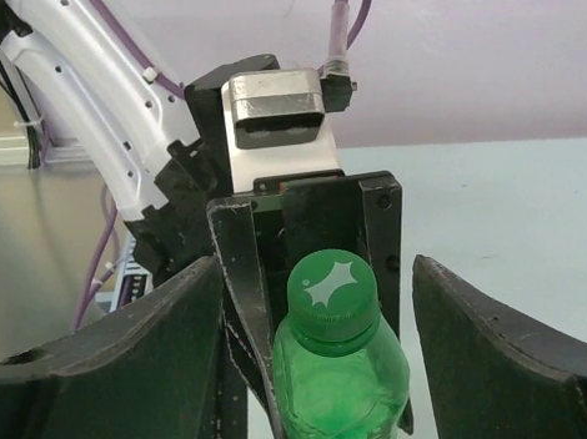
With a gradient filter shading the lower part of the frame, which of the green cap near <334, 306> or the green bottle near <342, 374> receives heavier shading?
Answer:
The green bottle
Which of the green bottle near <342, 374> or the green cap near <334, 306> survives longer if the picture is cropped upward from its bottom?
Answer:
The green cap
